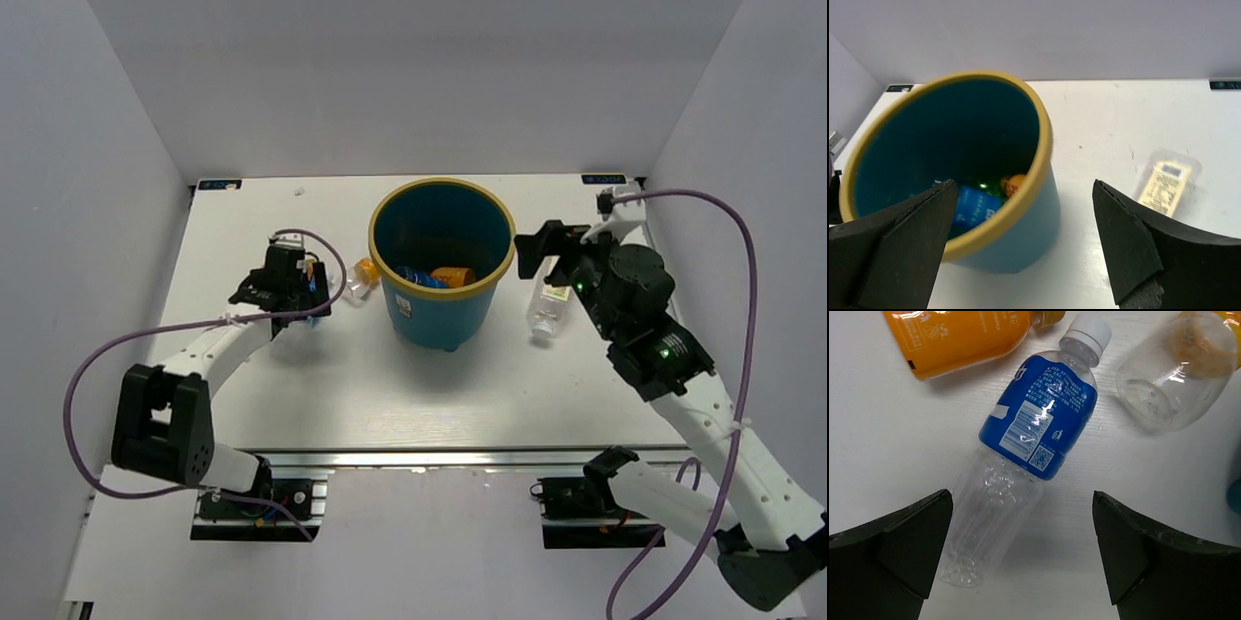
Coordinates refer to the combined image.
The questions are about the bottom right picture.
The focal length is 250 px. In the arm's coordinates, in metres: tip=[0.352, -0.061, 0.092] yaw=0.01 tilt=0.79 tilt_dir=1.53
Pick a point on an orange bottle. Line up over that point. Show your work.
Orange bottle: at (964, 337)
Where the gripper would land: (1021, 479)
Error right in the image ≈ -0.034 m
Error up in the image ≈ 0.096 m
Image right, in the arm's axes = (cos(yaw), sin(yaw)) = (cos(0.01), sin(0.01)) = (1.000, 0.010)
Image up, in the arm's axes = (-sin(yaw), cos(yaw)) = (-0.010, 1.000)
Move = error right × image right + error up × image up = -0.034 × (1.000, 0.010) + 0.096 × (-0.010, 1.000) = (-0.035, 0.096) m
New position = tip + move = (0.352, -0.061) + (-0.035, 0.096) = (0.317, 0.035) m
Length of the move = √((-0.035)² + 0.096²) = 0.102 m
Already lined up (within 0.02 m)? 0.102 ≥ 0.02, so no
